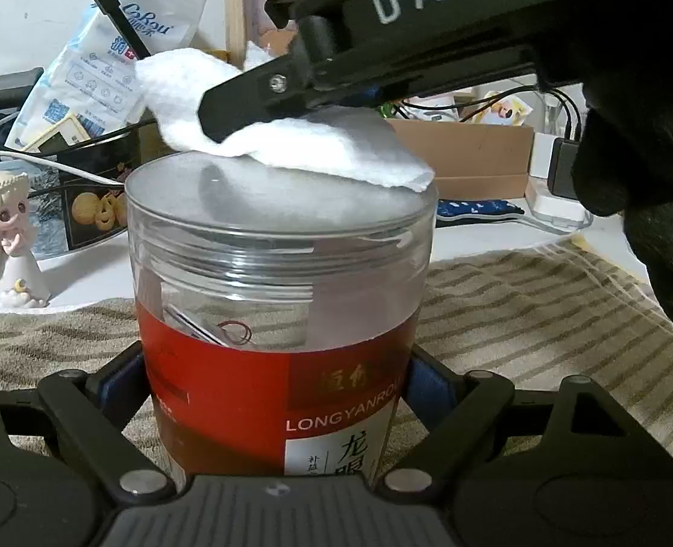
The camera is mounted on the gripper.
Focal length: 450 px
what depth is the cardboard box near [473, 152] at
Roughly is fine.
around 49 cm
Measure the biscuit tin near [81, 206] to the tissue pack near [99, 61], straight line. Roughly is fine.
around 12 cm
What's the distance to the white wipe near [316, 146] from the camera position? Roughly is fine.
around 12 cm
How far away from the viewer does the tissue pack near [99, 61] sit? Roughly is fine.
around 30 cm
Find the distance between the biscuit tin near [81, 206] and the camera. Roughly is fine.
around 32 cm
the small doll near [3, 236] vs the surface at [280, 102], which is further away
the small doll near [3, 236]
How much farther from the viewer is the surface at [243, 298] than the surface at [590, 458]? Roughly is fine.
around 2 cm
